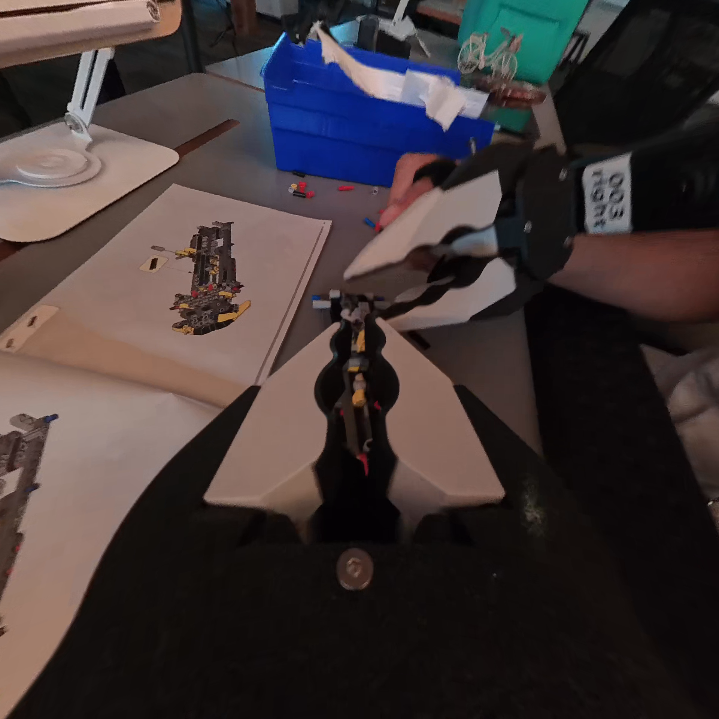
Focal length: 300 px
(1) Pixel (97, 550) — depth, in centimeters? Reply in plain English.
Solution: It's roughly 15.9 cm from the lens.
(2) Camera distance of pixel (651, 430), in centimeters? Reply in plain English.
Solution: Around 23.5 cm.
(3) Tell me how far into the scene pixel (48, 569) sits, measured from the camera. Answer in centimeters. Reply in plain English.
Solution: Roughly 15.3 cm from the viewpoint.
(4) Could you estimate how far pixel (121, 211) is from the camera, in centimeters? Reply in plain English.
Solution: The depth is 32.1 cm.
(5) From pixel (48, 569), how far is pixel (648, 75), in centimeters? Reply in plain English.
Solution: Around 151.2 cm.
